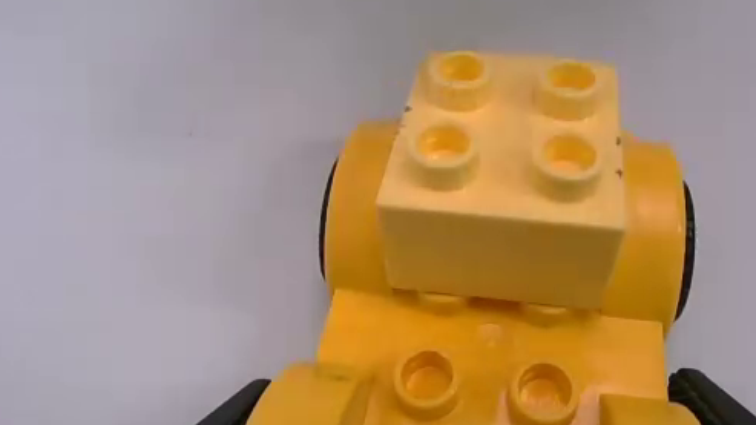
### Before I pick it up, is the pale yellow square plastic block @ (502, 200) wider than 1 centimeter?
Yes.

